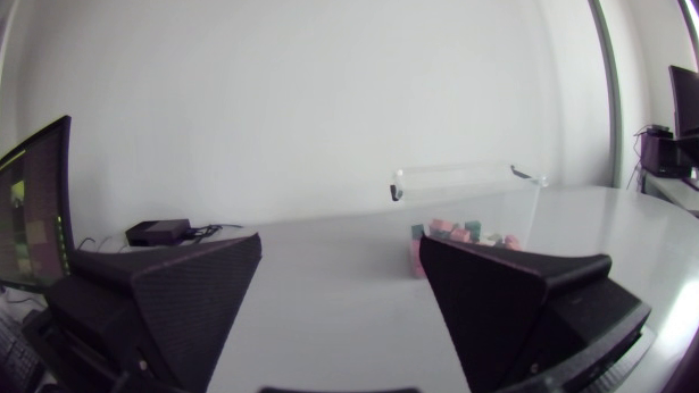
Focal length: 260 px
Question: For this image, is point column 157, row 138 less than 300 millimetres away from the camera?
Answer: Nope.

Question: Measure the straight-line distance from point column 492, row 82 to point column 483, row 0. No need to be exact. Tell me briefly.
Answer: It comes to 333 millimetres.

Question: Measure the straight-line distance from point column 390, row 153 to point column 157, row 138. No need to be exact. Tell me briefly.
Answer: It's about 818 millimetres.

Question: what depth is point column 483, row 0 at
No need to be exact. Tell me briefly.
Answer: About 650 millimetres from the camera.

